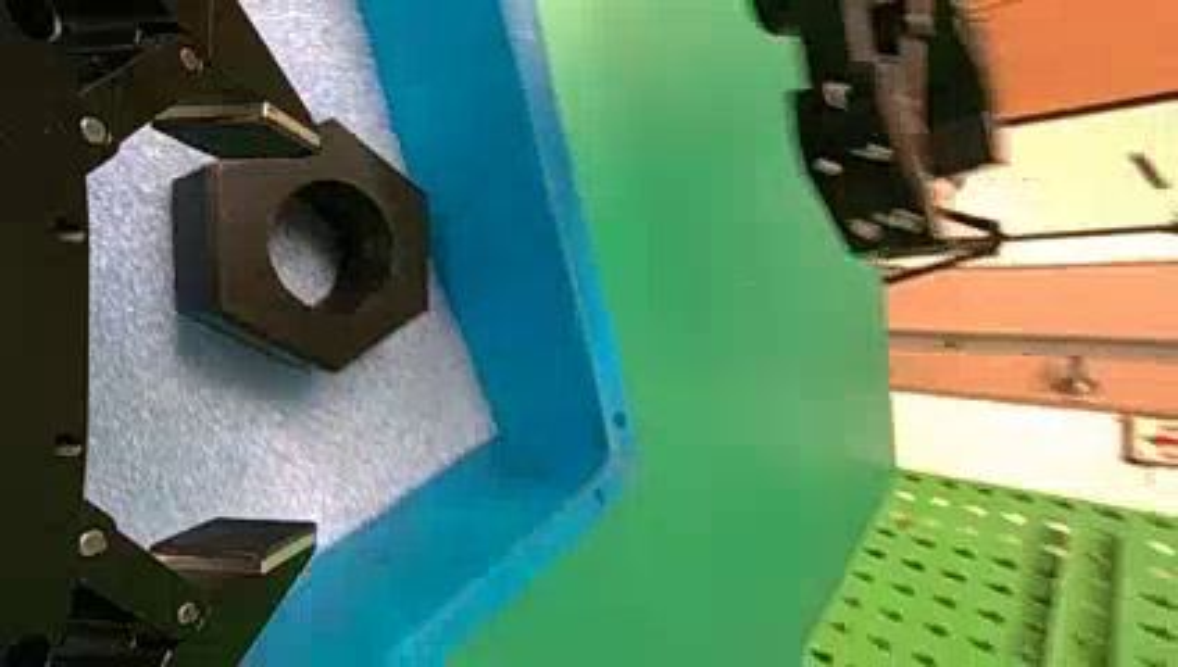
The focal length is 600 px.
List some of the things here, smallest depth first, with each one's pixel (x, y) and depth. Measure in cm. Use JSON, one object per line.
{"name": "black hexagonal nut", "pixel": [223, 212], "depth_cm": 21.4}
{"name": "blue tray", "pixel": [468, 87], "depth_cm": 26.5}
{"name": "green perforated board", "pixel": [948, 573], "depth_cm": 79.8}

